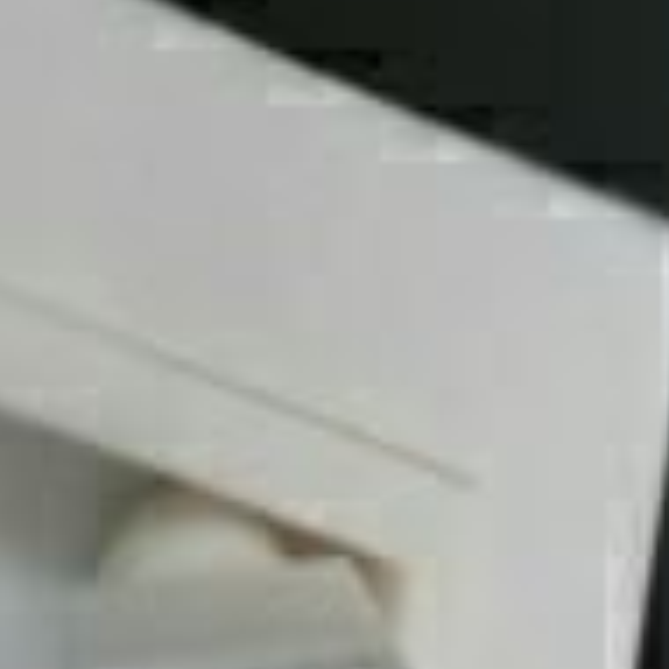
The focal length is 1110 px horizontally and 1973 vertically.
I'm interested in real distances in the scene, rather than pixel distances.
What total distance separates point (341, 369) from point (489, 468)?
17 millimetres

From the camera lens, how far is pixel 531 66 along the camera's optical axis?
151 millimetres

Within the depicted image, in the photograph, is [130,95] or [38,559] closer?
[130,95]

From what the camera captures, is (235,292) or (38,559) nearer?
(235,292)

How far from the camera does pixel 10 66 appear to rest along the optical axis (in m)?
0.11

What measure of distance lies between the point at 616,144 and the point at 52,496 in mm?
79

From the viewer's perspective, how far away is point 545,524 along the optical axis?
12.4cm

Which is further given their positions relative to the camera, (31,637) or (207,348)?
(31,637)

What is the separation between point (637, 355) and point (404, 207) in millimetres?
27

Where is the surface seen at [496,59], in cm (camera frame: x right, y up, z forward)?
(2.1, 2.0, 15.0)

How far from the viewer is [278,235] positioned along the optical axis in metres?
0.12

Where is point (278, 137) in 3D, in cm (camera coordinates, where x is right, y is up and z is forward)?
(-0.6, 1.2, 11.7)

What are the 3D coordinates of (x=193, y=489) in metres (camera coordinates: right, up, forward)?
(-0.016, -0.010, 0.126)

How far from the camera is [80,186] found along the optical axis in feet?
0.38

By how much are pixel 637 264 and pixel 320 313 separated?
0.04 meters

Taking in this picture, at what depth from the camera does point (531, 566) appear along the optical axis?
0.12 meters

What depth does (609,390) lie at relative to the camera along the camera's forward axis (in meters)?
0.12

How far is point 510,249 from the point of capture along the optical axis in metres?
0.12

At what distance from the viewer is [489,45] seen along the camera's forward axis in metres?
0.15

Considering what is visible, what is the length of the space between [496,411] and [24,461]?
0.197 feet
